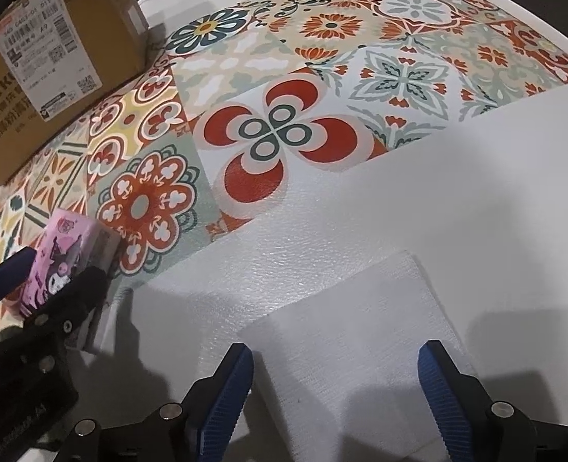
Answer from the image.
Compared with the folded white towel at (355, 351), is the surface at (98, 78) closer to the camera? True or false?
False.

Which is more close to camera, the surface at (281, 16) or the tissue pack at (68, 258)?
the tissue pack at (68, 258)

Work out whether the surface at (77, 380) or the surface at (83, 144) is the more distant one.
It's the surface at (83, 144).

The surface at (218, 421) vs the surface at (69, 171), which is nearer the lens?
The closer one is the surface at (218, 421).

Distance of the surface at (451, 94) from the lens?
About 16.6cm from the camera.

